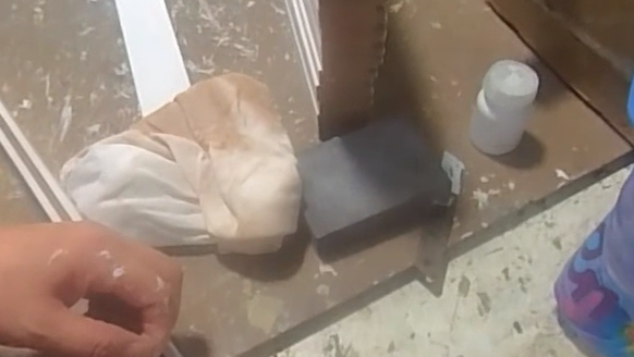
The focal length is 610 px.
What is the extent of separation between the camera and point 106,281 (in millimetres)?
288

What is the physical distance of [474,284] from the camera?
40.3 centimetres

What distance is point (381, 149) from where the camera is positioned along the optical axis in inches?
16.41

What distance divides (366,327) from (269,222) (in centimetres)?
9.2

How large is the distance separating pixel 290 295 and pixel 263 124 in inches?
4.82

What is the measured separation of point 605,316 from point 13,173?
0.42 m

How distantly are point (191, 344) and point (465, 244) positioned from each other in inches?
7.53

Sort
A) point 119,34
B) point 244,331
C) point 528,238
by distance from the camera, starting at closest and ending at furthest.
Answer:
1. point 244,331
2. point 528,238
3. point 119,34

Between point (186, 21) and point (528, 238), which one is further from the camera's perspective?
point (186, 21)

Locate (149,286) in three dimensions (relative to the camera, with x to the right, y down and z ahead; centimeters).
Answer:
(-8.2, 5.3, 29.7)

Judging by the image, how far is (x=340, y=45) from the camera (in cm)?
36.7

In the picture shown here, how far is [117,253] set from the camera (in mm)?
296

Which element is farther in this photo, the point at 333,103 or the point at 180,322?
the point at 333,103

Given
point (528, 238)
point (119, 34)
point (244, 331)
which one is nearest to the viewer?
point (244, 331)

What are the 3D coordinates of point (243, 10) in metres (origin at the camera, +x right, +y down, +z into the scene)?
(-0.068, -0.155, 0.559)

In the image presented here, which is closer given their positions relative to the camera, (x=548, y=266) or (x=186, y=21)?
(x=548, y=266)

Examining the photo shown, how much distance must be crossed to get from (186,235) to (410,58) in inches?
9.51

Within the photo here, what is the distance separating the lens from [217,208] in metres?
0.39

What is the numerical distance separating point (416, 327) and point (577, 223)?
139 millimetres

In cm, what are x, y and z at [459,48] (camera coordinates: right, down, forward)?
(11.9, -10.9, 50.9)

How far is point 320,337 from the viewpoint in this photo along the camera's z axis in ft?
1.26

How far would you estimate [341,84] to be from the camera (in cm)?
40.9

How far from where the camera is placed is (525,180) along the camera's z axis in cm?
43.1
